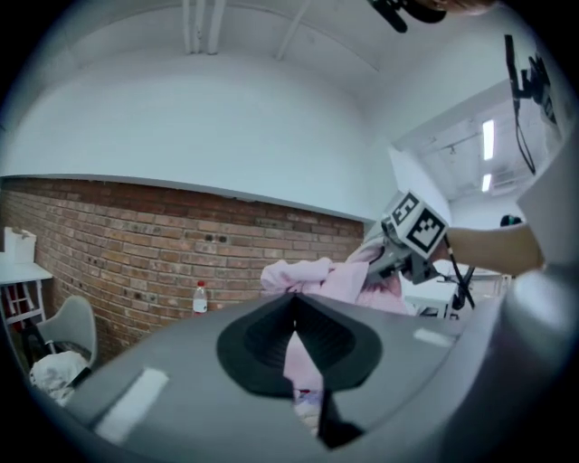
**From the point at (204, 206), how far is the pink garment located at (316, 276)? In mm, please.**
approximately 693mm

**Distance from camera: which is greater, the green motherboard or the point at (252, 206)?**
no green motherboard in this image

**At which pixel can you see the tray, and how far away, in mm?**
no tray in this image

